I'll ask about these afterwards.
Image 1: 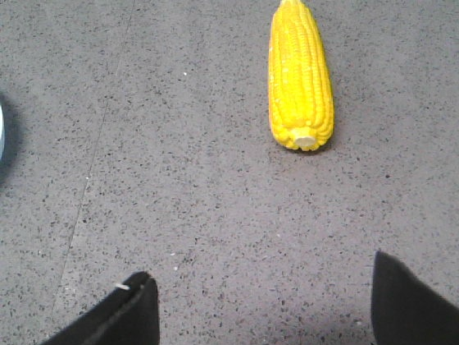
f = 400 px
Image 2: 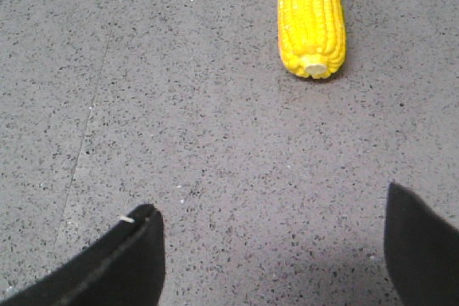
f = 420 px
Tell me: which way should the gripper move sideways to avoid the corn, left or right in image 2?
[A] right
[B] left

B

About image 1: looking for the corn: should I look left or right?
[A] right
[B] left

A

